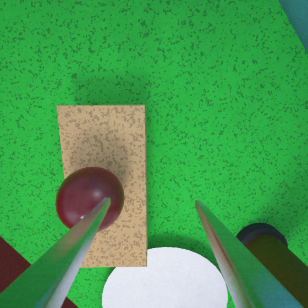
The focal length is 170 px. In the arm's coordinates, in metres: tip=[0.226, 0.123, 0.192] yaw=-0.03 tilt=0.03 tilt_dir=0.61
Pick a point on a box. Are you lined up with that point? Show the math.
Box: at (123, 157)
Going straight down, the gripper lands at: (151, 160)
Gap right in the image ≈ -0.038 m
Gap up in the image ≈ 0.017 m
Image right, in the arm's axes = (cos(yaw), sin(yaw)) = (cos(-0.03), sin(-0.03)) = (1.000, -0.030)
Image up, in the arm's axes = (-sin(yaw), cos(yaw)) = (0.030, 1.000)
Move = gap right × image right + gap up × image up = -0.038 × (1.000, -0.030) + 0.017 × (0.030, 1.000) = (-0.037, 0.018) m
Goal = tip + move = (0.226, 0.123) + (-0.037, 0.018) = (0.189, 0.141) m
Distance to move = √((-0.037)² + 0.018²) = 0.041 m
Lined up (within 0.02 m)? 0.041 ≥ 0.02, so no
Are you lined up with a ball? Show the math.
Ball: at (88, 195)
Going straight down, the gripper lands at: (151, 160)
Gap right in the image ≈ -0.061 m
Gap up in the image ≈ -0.007 m
Image right, in the arm's axes = (cos(yaw), sin(yaw)) = (cos(-0.03), sin(-0.03)) = (1.000, -0.030)
Image up, in the arm's axes = (-sin(yaw), cos(yaw)) = (0.030, 1.000)
Move = gap right × image right + gap up × image up = -0.061 × (1.000, -0.030) + (-0.007) × (0.030, 1.000) = (-0.061, -0.005) m
Goal = tip + move = (0.226, 0.123) + (-0.061, -0.005) = (0.165, 0.118) m
Distance to move = √((-0.061)² + (-0.005)²) = 0.061 m
Lined up (within 0.02 m)? 0.061 ≥ 0.02, so no
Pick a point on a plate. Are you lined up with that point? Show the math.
Plate: at (167, 283)
Going straight down, the gripper lands at: (151, 160)
Gap right in the image ≈ 0.037 m
Gap up in the image ≈ -0.242 m
Image right, in the arm's axes = (cos(yaw), sin(yaw)) = (cos(-0.03), sin(-0.03)) = (1.000, -0.030)
Image up, in the arm's axes = (-sin(yaw), cos(yaw)) = (0.030, 1.000)
Move = gap right × image right + gap up × image up = 0.037 × (1.000, -0.030) + (-0.242) × (0.030, 1.000) = (0.030, -0.243) m
Goal = tip + move = (0.226, 0.123) + (0.030, -0.243) = (0.256, -0.120) m
Distance to move = √(0.030² + (-0.243)²) = 0.245 m
Lined up (within 0.02 m)? 0.245 ≥ 0.02, so no
